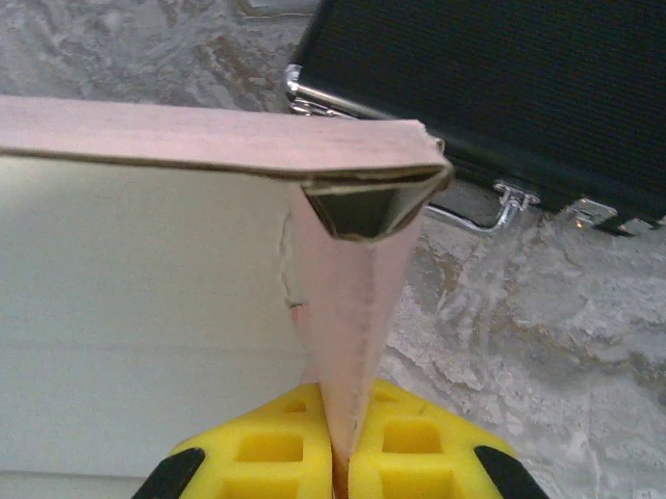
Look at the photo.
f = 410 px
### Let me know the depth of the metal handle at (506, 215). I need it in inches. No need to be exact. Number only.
12

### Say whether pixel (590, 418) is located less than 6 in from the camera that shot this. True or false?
false

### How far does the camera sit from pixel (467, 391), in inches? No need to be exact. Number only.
12

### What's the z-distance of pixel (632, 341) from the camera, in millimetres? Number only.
309

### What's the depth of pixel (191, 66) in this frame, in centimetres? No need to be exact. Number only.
37

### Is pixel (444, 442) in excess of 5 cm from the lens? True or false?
true

